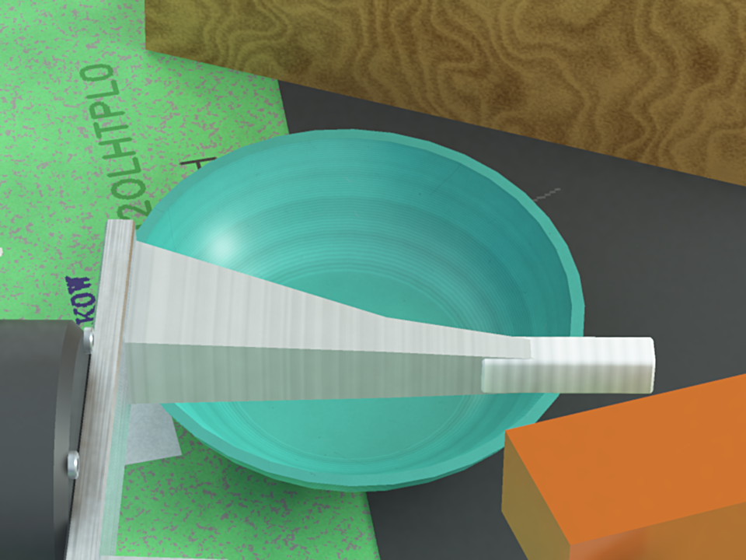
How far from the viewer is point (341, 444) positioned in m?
0.68

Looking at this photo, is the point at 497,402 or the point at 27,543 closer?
the point at 27,543

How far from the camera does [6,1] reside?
30.53 inches

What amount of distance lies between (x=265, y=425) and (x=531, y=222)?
3.22 inches

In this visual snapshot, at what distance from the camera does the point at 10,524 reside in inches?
19.82

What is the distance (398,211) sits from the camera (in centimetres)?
71.2

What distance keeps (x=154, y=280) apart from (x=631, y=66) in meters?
0.20

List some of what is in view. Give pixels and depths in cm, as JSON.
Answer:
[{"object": "bowl", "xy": [384, 260], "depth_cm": 71.2}]

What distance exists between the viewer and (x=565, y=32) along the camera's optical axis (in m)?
0.72

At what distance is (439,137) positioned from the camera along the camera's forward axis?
29.49 inches

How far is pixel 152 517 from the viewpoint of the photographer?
66.6 centimetres

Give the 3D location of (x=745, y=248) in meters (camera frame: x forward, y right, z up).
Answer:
(0.729, 0.095, 0.008)

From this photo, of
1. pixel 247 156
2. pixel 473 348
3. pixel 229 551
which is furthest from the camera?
pixel 247 156

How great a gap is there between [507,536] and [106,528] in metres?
0.17

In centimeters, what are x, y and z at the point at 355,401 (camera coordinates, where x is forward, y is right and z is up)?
(68.5, -0.4, -2.9)

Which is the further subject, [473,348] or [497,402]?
[497,402]

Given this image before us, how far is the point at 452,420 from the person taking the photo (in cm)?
68.2

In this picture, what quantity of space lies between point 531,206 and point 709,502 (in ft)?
0.64
